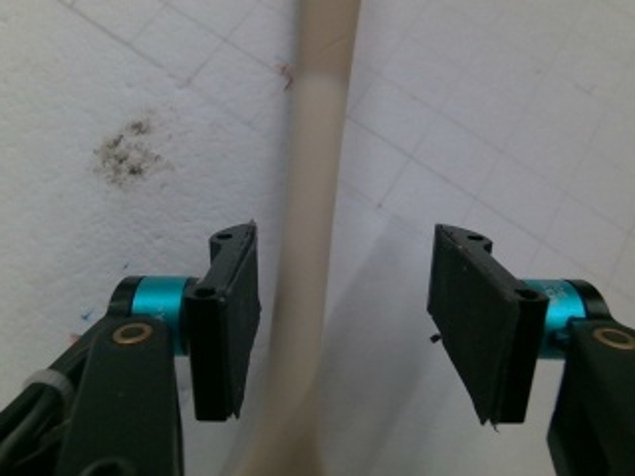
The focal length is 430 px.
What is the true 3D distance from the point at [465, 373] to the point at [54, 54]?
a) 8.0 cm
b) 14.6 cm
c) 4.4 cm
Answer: b) 14.6 cm
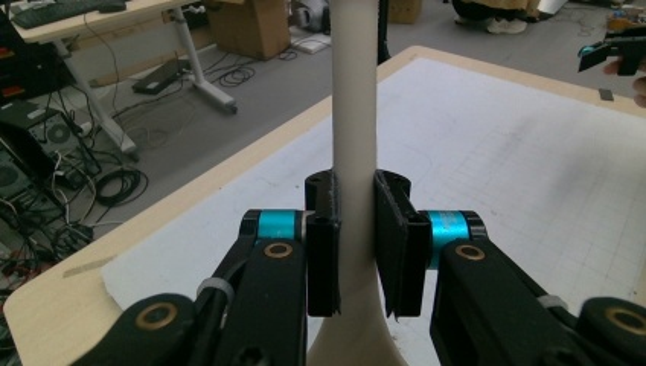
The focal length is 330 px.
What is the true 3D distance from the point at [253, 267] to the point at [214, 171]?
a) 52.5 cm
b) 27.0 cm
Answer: a) 52.5 cm
